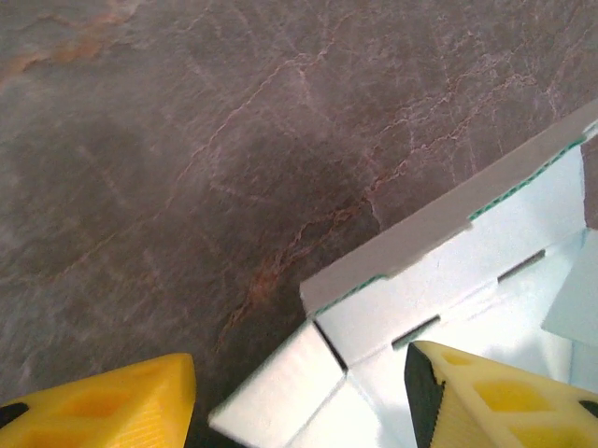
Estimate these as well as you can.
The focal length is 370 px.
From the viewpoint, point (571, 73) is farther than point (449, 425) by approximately 16 centimetres.
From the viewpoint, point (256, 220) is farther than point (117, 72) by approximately 3 centimetres.
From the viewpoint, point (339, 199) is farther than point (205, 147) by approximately 3 centimetres.
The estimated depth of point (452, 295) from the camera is 13 centimetres.
